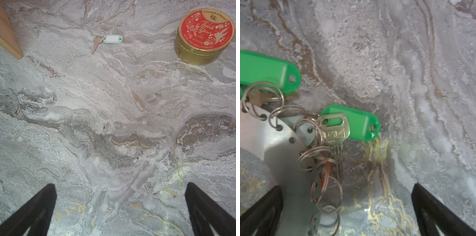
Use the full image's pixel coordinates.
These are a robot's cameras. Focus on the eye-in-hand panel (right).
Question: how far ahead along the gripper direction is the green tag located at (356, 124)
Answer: around 1.1in

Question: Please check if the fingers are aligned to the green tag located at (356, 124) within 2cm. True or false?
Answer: false

